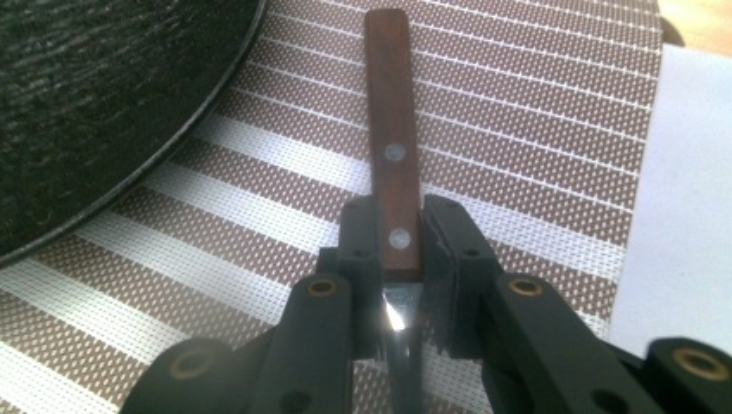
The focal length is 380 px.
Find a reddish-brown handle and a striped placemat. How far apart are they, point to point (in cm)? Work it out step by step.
Reddish-brown handle: at (394, 173), depth ≈ 9.8 cm
Striped placemat: at (182, 268), depth ≈ 11.1 cm
Difference across the image ≈ 6.8 cm
Depth difference = 11.1 − 9.8 = 1.3 cm
Distance = √(difference across the image² + depth difference²) = √(6.8² + 1.3²) = 6.9 cm
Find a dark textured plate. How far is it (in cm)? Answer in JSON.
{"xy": [118, 66], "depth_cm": 13.2}
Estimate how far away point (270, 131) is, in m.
0.128
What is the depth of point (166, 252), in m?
0.114
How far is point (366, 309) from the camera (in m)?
0.074
